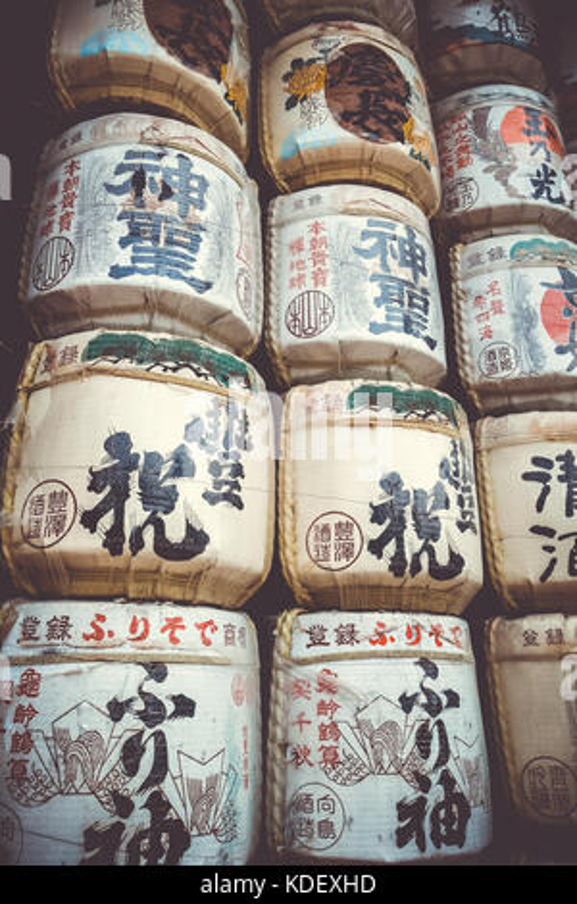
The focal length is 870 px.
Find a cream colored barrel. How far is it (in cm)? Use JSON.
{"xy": [376, 739], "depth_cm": 190.7}
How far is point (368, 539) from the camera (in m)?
2.038
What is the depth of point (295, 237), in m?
2.404
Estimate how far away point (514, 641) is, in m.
2.209
